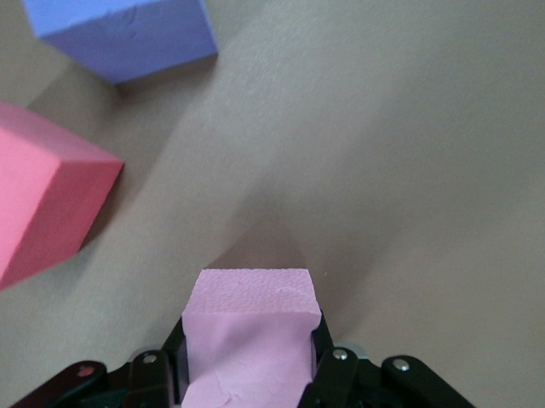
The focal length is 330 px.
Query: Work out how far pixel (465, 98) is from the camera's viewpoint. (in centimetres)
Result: 17.9 centimetres
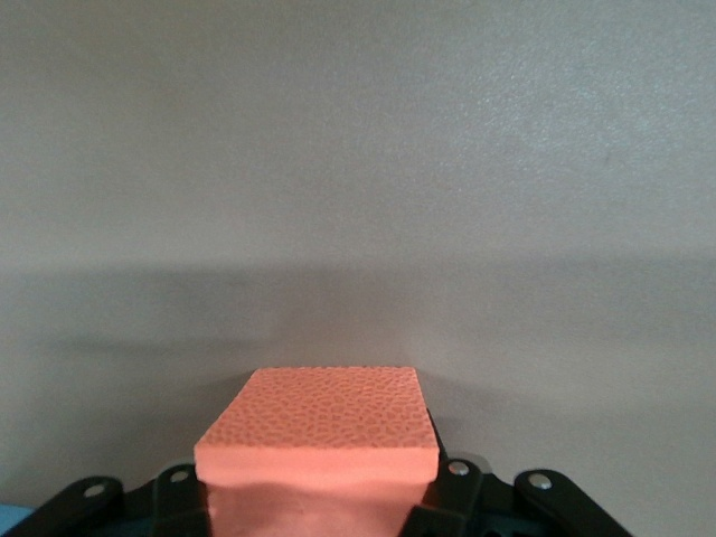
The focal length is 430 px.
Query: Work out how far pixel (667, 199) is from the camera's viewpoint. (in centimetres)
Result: 14.7 centimetres
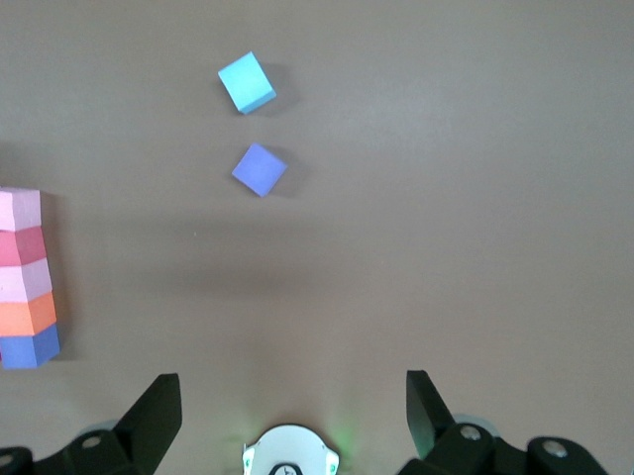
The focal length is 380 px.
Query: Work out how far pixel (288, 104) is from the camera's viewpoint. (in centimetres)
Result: 62.0 centimetres
